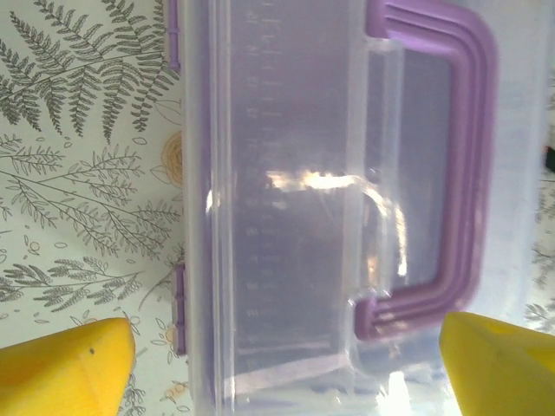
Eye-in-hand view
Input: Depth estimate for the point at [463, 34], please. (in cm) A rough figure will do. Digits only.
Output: 12
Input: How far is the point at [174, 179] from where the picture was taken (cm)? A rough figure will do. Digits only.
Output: 23
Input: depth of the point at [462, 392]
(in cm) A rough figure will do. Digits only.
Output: 8
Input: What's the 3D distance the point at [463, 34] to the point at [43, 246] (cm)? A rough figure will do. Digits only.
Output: 27
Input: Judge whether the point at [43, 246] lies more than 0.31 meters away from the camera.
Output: No
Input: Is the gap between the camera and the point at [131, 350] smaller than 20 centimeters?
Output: Yes
